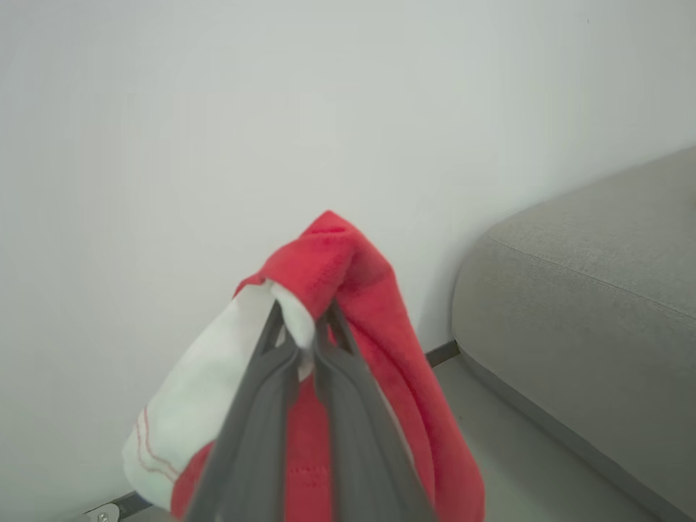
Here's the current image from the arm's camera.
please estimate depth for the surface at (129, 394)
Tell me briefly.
Close to 46.7 centimeters.
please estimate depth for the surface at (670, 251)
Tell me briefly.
Close to 42.8 centimeters.
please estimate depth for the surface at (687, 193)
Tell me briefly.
Close to 53.4 centimeters.
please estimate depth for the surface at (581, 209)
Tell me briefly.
Close to 54.9 centimeters.
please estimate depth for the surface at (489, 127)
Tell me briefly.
Close to 58.3 centimeters.
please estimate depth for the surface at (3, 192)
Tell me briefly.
Close to 31.3 centimeters.
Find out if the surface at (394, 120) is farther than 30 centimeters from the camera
yes
